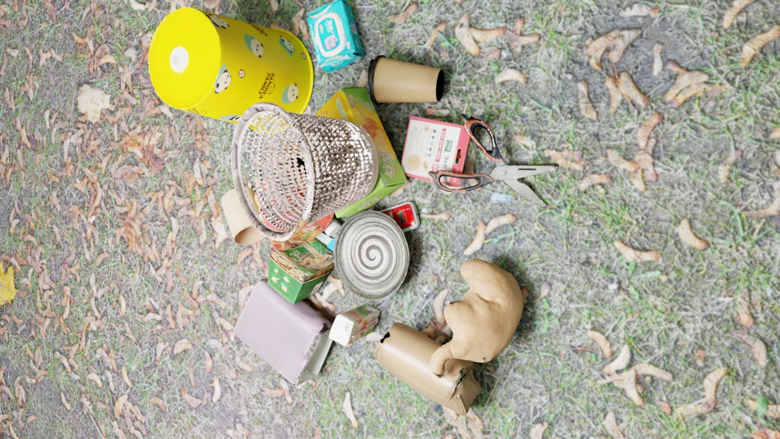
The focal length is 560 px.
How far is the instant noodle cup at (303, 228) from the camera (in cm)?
110.6
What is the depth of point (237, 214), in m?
1.182
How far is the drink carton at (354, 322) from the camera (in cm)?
110.5
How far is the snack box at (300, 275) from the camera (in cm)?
117.6
